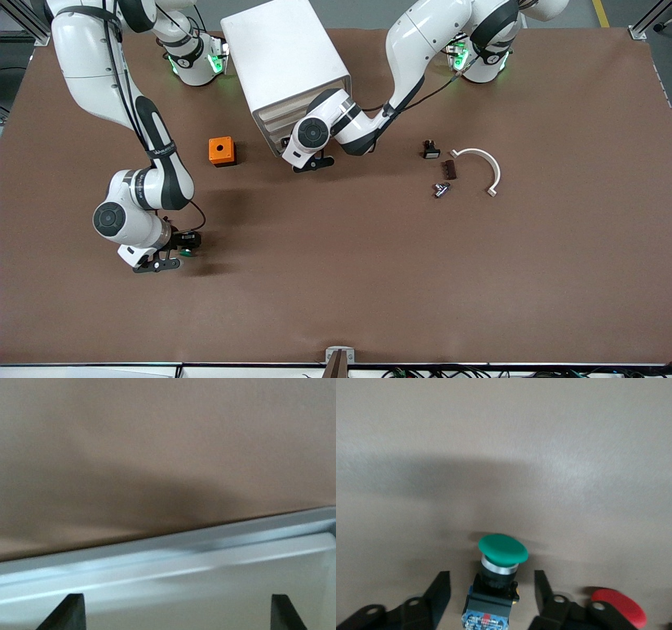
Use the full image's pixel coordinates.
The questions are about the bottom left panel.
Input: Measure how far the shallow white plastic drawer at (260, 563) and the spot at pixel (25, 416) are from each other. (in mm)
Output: 144 mm
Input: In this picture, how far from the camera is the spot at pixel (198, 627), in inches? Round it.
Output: 9 in, roughly.
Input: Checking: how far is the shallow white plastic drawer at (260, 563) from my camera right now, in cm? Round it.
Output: It's roughly 18 cm from the lens.
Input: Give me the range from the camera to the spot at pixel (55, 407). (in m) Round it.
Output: Estimated at 0.15 m.
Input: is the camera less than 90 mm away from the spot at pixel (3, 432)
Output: No
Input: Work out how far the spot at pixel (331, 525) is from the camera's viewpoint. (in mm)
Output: 175 mm, roughly.
